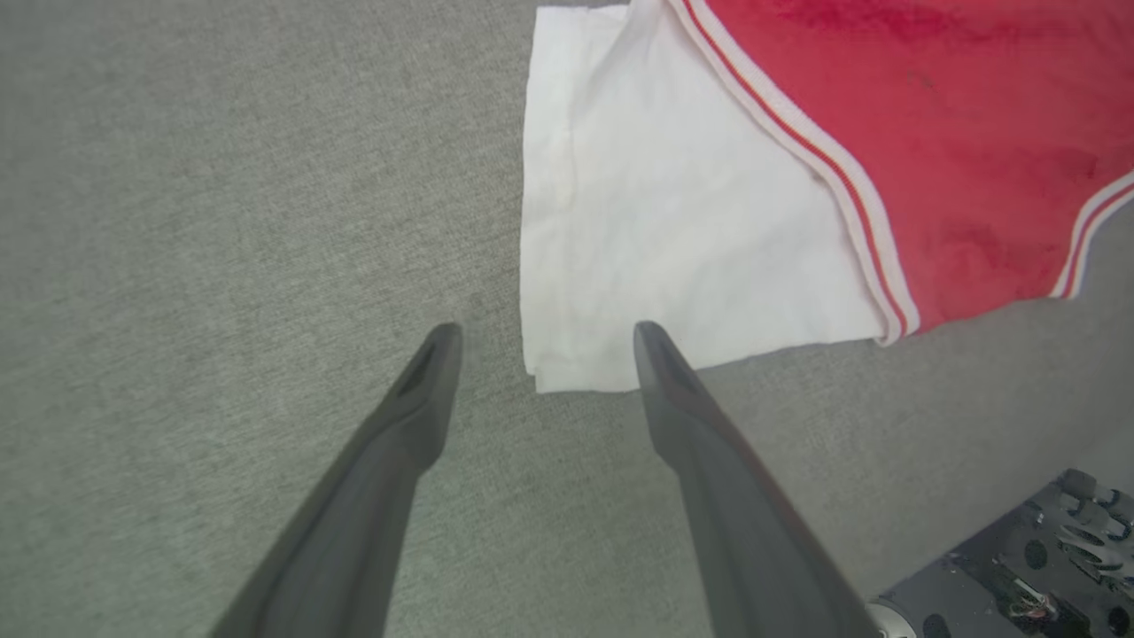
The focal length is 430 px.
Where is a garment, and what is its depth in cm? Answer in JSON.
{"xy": [683, 233], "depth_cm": 14.8}
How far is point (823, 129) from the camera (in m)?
0.155
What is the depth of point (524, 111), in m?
0.151
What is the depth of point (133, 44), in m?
0.148
